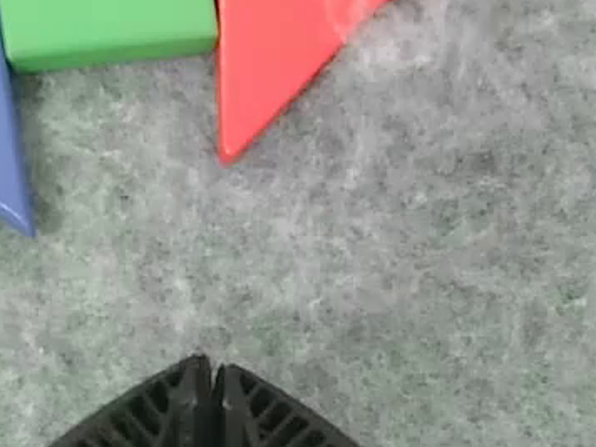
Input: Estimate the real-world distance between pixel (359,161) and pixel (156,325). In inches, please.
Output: 1.9 in
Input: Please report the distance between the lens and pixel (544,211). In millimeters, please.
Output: 146 mm
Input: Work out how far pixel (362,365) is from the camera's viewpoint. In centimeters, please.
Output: 13.6 cm
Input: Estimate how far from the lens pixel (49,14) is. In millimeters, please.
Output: 123 mm
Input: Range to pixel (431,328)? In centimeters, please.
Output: 13.9 cm
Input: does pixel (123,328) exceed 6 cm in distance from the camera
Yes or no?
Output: yes
